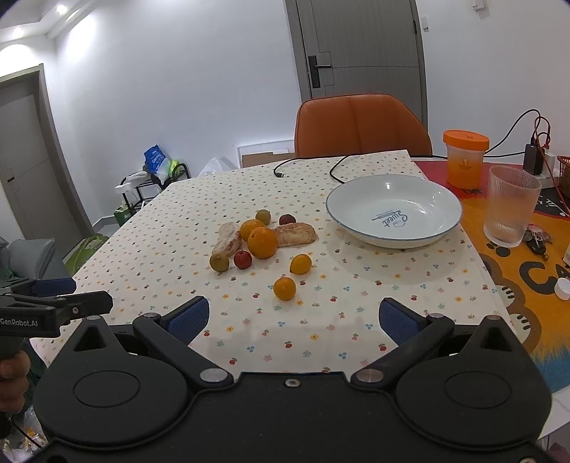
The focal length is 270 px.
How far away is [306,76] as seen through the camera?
153.1 cm

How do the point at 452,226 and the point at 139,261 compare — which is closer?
the point at 452,226

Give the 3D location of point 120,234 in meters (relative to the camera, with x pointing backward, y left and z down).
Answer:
(-0.504, 0.384, -0.003)

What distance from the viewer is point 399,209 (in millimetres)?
397

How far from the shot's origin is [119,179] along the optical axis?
209.3 cm

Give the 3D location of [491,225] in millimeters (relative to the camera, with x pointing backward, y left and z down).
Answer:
(-300, -281, -13)

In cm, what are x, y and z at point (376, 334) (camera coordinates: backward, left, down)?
(-22.9, -7.8, 9.3)

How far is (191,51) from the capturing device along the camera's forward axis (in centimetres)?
146.6

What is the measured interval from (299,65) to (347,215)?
154.4 cm

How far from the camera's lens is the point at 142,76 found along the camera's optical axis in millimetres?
1563

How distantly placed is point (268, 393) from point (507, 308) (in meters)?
0.290

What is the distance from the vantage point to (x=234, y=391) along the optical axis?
2.02 inches

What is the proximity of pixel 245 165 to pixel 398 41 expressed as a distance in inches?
55.32

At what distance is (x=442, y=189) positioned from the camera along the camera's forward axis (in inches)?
14.60

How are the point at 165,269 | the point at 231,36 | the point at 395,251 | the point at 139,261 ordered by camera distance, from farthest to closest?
1. the point at 231,36
2. the point at 139,261
3. the point at 165,269
4. the point at 395,251

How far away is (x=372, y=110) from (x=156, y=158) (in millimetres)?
1677

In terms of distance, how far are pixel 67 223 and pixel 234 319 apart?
9.323 ft

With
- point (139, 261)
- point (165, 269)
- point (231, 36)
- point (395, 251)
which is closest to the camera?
point (395, 251)

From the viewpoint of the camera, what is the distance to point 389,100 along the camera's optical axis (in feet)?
2.522

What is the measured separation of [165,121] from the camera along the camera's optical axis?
1.778 metres

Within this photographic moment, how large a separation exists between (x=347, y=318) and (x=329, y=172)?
0.394 m

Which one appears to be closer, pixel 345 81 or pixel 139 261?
pixel 139 261

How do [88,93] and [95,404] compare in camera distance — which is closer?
[95,404]
